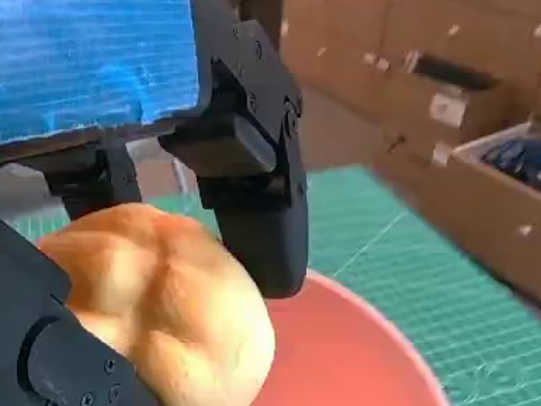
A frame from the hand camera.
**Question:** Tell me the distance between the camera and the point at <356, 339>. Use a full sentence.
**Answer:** The point at <356, 339> appears at a camera distance of 26.0 cm.

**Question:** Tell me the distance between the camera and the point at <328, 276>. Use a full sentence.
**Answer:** The point at <328, 276> appears at a camera distance of 42.3 cm.

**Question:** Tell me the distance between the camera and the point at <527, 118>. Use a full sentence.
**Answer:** The point at <527, 118> appears at a camera distance of 182.5 cm.

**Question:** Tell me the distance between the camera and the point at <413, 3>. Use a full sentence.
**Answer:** The point at <413, 3> appears at a camera distance of 207.7 cm.

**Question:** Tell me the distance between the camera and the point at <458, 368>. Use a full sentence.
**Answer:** The point at <458, 368> appears at a camera distance of 35.5 cm.

